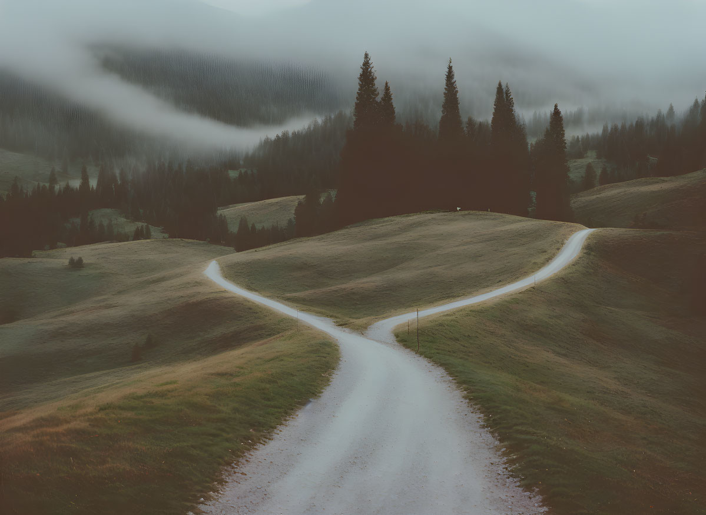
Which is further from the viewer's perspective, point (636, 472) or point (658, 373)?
point (658, 373)

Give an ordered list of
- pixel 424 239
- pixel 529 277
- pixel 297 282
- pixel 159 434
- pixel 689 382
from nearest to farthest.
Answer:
pixel 159 434 → pixel 689 382 → pixel 529 277 → pixel 297 282 → pixel 424 239

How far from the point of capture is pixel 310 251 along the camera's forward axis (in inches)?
3137

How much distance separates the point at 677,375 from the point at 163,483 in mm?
36502

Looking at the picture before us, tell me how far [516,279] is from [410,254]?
23204 millimetres

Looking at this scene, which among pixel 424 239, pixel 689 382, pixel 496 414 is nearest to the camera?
pixel 496 414

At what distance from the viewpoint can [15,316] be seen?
247 ft

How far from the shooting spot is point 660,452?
1944 cm

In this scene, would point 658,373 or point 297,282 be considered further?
point 297,282

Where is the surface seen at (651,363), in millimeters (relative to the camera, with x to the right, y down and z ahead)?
(22749, 8077, 37188)

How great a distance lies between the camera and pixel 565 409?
72.3 feet

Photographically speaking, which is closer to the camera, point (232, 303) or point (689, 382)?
point (689, 382)

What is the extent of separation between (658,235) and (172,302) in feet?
205

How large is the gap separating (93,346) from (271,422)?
4091cm

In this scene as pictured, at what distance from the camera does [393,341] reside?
33.7 m

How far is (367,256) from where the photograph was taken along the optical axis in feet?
242

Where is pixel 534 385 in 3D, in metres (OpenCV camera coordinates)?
(9.64, 6.80, 25.95)

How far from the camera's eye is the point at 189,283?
67.8 meters

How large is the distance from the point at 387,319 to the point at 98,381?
948 inches

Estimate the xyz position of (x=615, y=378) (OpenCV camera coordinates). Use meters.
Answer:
(17.33, 7.98, 32.28)

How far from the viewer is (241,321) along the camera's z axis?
46.5 meters

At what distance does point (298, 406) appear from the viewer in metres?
20.5

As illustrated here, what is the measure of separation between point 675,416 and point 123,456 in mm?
27244
